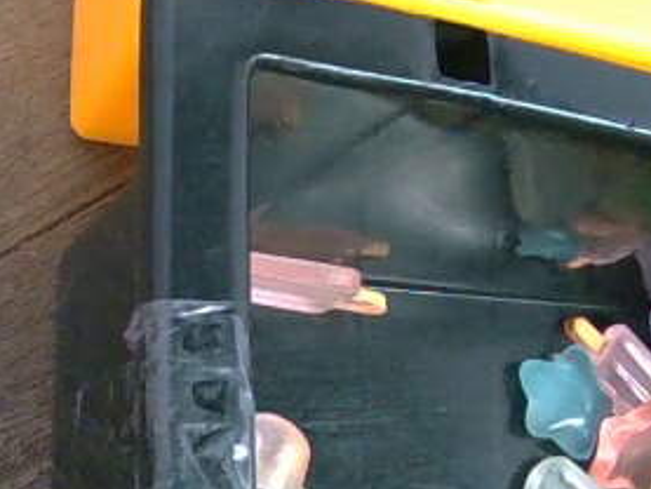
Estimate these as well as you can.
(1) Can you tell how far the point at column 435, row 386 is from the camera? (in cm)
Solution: 17.8
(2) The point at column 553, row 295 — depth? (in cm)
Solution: 19.1
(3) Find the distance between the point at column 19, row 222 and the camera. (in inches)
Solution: 6.0
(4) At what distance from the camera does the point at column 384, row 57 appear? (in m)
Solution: 0.096
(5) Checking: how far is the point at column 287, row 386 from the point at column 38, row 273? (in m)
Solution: 0.047
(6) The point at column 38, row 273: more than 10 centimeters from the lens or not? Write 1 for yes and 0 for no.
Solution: 1
